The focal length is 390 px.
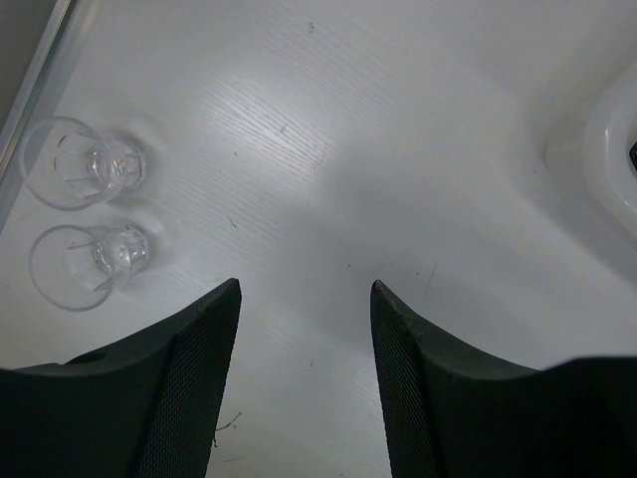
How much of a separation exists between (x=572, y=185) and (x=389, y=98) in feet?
0.545

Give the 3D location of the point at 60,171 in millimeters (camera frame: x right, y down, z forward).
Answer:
(-223, -61, 335)

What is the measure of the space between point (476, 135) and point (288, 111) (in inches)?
6.04

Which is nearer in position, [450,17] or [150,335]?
[150,335]

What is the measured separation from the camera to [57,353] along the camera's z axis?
36.6 cm

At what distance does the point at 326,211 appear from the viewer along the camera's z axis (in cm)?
33.0

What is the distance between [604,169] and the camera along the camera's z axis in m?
0.197

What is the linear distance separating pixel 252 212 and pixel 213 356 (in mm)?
229

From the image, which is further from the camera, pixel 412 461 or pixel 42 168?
pixel 42 168

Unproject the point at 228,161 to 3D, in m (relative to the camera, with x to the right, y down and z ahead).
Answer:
(-0.075, -0.068, 0.327)

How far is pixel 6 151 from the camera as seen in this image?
13.70 inches

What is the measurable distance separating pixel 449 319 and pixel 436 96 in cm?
18.7

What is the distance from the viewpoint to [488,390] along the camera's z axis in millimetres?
46

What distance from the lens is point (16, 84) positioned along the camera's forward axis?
0.339 meters

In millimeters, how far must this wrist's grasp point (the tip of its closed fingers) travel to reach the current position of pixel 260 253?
195

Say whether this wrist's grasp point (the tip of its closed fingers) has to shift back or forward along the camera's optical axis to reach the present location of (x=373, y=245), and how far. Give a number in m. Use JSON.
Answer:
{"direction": "forward", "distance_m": 0.184}

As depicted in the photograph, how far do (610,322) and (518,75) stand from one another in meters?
0.224

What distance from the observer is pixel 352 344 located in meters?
0.350

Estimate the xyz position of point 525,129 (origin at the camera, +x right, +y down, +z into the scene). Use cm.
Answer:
(16.6, -9.0, 31.1)

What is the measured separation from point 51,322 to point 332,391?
10.62 inches

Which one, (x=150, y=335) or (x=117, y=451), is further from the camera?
(x=150, y=335)

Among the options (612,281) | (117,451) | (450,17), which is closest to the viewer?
(117,451)

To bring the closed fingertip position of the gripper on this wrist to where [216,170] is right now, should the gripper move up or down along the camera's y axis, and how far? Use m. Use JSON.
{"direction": "up", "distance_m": 0.077}

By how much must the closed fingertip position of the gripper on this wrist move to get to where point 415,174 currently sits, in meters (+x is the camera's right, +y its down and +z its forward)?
(0.086, -0.072, 0.172)

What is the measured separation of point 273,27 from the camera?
0.307 meters

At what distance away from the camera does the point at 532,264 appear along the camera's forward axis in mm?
329

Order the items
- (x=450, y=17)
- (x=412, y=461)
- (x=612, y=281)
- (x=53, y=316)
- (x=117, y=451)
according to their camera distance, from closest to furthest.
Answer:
(x=117, y=451), (x=412, y=461), (x=450, y=17), (x=612, y=281), (x=53, y=316)
